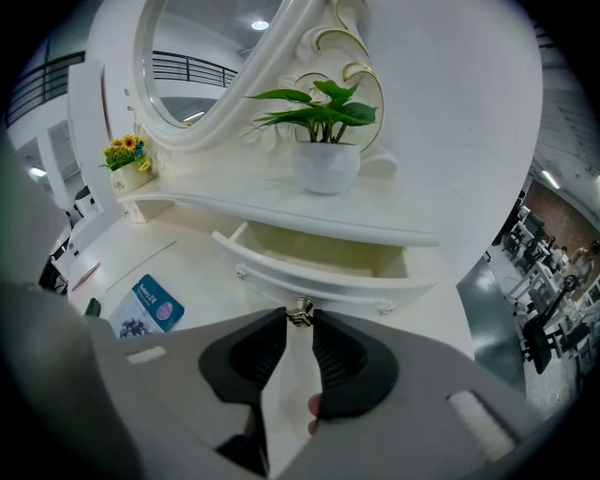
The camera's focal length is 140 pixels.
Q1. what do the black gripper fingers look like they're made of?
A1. Rubber or soft plastic

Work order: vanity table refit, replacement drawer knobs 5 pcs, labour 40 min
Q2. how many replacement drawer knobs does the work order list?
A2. The work order lists 5 replacement drawer knobs.

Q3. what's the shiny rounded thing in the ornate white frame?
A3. It's a mirror.

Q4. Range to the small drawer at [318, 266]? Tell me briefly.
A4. 154 millimeters from the camera.

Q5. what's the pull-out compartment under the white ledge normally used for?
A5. Storing small items

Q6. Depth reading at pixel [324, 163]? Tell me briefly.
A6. 96 millimeters, roughly.

